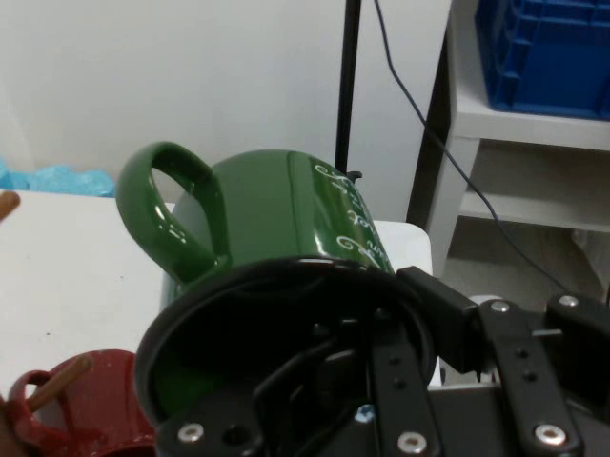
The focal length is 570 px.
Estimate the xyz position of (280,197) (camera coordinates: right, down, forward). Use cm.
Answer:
(-0.7, -0.9, 17.0)

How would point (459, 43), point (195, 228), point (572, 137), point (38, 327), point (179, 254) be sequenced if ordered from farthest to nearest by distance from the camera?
point (459, 43) > point (572, 137) > point (38, 327) > point (195, 228) > point (179, 254)

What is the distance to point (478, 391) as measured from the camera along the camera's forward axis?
11.5 centimetres

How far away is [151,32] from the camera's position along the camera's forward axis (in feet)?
3.26

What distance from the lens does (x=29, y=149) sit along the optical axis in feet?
3.89

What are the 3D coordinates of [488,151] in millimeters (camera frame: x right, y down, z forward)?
(446, -186, 1415)

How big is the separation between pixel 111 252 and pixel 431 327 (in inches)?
21.60

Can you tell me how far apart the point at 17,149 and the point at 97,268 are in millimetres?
653

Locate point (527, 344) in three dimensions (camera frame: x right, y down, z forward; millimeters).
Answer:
(46, 24, 121)

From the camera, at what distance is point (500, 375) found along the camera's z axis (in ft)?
0.37

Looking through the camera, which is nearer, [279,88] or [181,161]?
[181,161]

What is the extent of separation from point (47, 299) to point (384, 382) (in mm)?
565

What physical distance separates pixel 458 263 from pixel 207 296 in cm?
146.1

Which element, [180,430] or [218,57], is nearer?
[180,430]

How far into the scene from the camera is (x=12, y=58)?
40.81 inches

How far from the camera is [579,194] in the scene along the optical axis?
1.32m

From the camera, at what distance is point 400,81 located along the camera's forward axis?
100.9cm

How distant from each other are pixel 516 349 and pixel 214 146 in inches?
42.53

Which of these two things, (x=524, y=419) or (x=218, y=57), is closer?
(x=524, y=419)

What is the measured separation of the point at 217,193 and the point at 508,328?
0.09 m

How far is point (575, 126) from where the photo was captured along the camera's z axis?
98.7cm

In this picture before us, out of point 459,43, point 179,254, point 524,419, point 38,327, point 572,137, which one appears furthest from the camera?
point 459,43

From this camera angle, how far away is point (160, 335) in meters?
0.14
